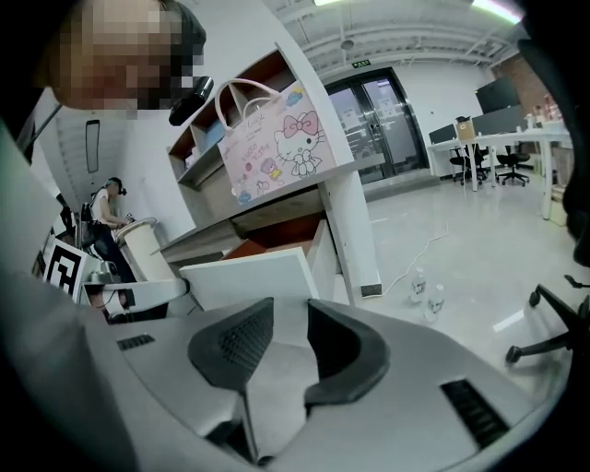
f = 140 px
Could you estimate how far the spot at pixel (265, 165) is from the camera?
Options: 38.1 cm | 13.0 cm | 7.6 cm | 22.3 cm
38.1 cm
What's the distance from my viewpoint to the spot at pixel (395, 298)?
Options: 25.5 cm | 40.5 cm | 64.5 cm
64.5 cm
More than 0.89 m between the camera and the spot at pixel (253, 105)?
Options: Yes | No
No
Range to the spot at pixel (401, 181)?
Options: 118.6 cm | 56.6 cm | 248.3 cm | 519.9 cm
248.3 cm
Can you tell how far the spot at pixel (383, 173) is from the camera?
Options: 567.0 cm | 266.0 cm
266.0 cm
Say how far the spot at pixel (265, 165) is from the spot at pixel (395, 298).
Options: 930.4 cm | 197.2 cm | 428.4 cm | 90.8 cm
90.8 cm
